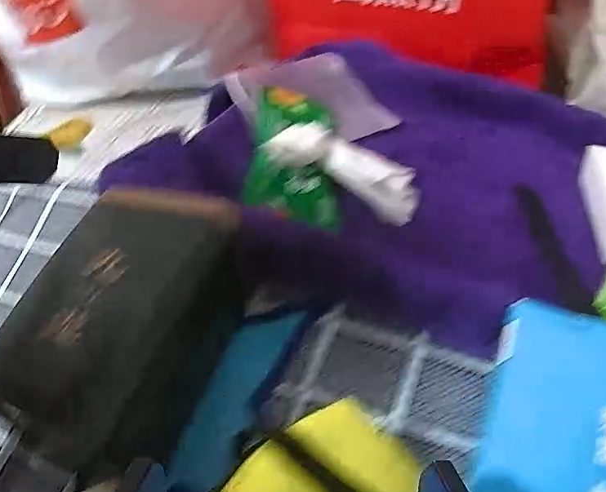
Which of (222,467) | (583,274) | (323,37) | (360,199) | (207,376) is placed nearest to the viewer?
(222,467)

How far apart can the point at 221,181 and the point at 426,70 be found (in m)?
0.182

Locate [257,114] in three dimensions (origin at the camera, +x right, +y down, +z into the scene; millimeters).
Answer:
(-29, -88, 325)

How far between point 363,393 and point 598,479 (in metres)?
0.113

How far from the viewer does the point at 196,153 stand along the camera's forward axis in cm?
28.8

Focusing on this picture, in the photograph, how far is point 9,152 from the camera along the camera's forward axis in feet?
0.498

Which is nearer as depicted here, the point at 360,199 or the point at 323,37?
the point at 360,199

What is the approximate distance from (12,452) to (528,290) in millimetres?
273

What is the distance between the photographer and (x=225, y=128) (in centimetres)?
31.7

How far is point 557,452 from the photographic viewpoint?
0.132 meters

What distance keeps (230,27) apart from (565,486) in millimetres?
417

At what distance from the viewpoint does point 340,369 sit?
0.223m

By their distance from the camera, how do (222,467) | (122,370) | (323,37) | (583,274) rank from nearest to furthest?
1. (122,370)
2. (222,467)
3. (583,274)
4. (323,37)

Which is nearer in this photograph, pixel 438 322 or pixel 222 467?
pixel 222 467

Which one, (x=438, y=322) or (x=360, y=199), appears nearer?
(x=438, y=322)

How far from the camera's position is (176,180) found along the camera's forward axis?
0.883 feet

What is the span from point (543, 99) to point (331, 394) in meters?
0.263

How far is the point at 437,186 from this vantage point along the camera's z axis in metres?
0.306

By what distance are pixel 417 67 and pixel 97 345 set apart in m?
0.303

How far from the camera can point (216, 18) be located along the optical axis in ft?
1.309

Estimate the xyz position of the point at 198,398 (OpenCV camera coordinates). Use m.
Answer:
(-0.047, 0.067, 0.212)

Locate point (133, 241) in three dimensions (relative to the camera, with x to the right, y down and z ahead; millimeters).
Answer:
(-72, -3, 208)

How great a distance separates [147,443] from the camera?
177 mm
